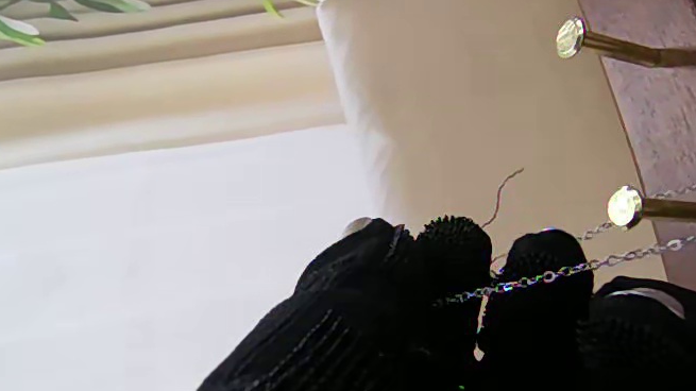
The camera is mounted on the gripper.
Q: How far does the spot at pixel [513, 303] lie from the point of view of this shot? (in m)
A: 0.109 m
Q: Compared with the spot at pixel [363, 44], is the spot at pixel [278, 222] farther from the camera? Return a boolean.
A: false
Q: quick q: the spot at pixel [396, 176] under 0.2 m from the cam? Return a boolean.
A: false
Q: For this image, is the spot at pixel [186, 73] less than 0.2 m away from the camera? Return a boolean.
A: false
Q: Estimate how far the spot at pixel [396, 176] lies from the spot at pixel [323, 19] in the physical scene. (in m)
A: 0.150 m
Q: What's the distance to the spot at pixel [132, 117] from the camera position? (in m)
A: 0.403 m
